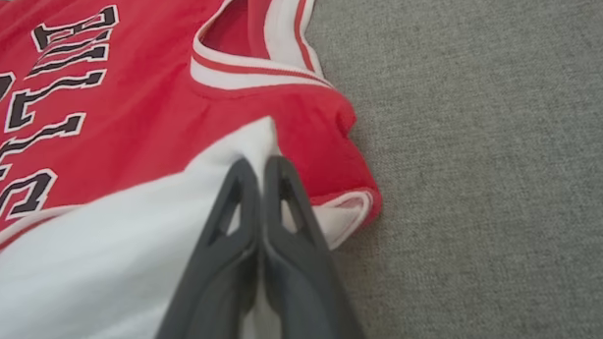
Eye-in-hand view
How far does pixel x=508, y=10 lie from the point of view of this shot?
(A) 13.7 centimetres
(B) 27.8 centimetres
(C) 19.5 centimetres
C
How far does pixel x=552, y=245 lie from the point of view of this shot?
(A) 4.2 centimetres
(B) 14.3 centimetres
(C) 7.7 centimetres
B
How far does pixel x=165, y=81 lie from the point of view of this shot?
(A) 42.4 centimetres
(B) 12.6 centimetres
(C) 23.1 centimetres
C
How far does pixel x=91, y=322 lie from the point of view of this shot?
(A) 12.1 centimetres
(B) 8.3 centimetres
A
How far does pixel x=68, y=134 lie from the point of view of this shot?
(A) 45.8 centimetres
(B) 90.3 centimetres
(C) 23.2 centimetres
C
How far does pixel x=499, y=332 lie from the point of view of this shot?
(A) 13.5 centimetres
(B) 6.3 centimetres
A
